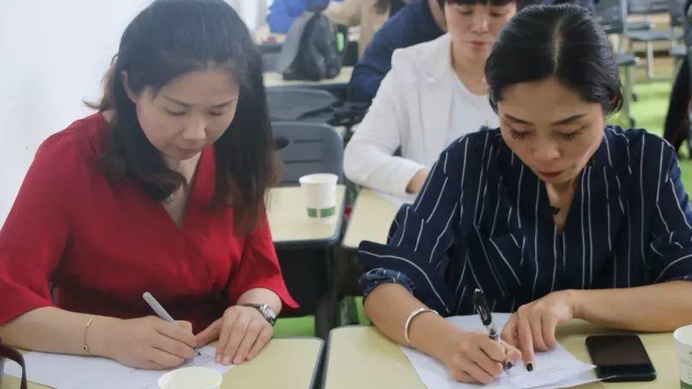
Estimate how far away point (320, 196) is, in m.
2.260
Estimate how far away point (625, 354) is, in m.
1.337
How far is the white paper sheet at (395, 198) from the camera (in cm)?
237.5
